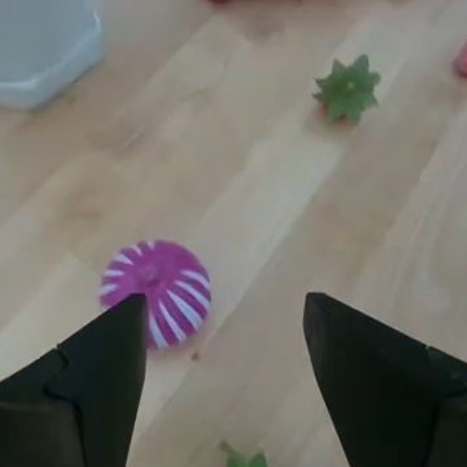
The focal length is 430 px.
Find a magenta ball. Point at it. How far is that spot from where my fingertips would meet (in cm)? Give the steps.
Where the fingertips would meet: at (230, 316), depth ≈ 11.0 cm
Magenta ball: at (156, 269), depth ≈ 20.0 cm
Ahead = object depth - fingertip depth = 20.0 - 11.0 = 9.0 cm
Right of the fingertips ≈ -2.6 cm
Down from the fingertips ≈ -0.6 cm
Distance = sqrt(ahead^2 + right^2 + down^2) = sqrt(9.0^2 + (-2.6)^2 + (-0.6)^2) = 9.4 cm
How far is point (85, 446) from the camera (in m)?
0.06
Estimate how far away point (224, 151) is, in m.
0.28
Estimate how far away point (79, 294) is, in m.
0.24
